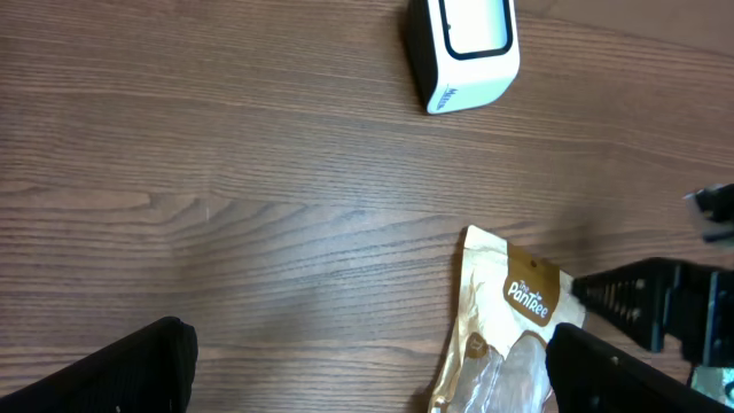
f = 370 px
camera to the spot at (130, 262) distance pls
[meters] 0.299 meters
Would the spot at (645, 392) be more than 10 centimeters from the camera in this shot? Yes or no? no
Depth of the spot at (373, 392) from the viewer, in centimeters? 32.8 centimeters
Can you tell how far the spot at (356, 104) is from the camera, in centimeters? 37.3 centimeters
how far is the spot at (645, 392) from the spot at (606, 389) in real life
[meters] 0.011 meters
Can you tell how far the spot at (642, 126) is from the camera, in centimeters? 46.3 centimeters
